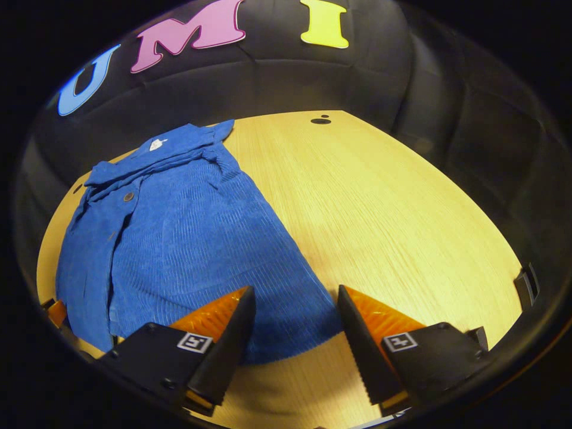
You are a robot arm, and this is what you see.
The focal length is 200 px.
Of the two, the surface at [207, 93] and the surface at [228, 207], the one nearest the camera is the surface at [228, 207].
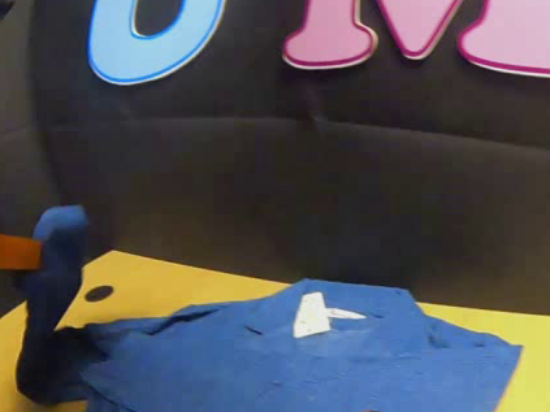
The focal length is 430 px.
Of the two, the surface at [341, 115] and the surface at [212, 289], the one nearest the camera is the surface at [341, 115].
